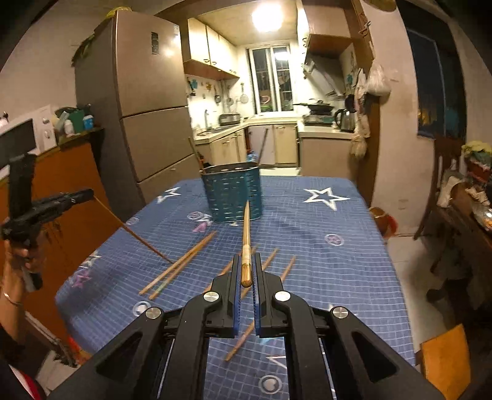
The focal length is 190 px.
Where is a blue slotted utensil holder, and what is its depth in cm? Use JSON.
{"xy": [229, 185], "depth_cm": 46.1}
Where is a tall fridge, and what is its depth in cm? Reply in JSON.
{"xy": [130, 74], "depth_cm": 63.8}
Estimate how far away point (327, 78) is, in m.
1.53
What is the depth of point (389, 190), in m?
1.15
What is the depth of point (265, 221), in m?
0.49
